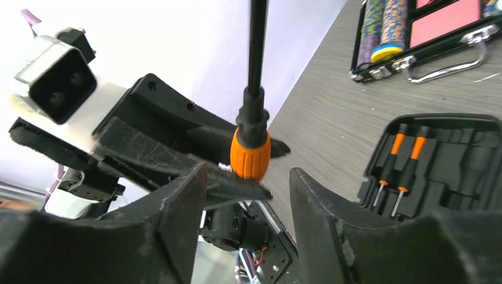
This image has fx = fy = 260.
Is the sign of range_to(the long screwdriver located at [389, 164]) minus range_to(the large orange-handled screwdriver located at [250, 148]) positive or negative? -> positive
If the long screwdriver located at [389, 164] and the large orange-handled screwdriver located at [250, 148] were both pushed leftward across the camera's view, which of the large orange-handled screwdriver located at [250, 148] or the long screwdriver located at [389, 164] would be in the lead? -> the large orange-handled screwdriver
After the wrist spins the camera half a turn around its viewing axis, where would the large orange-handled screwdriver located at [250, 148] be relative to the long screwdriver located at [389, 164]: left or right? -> right
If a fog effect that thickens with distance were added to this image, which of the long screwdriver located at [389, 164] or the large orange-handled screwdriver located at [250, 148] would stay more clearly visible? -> the large orange-handled screwdriver
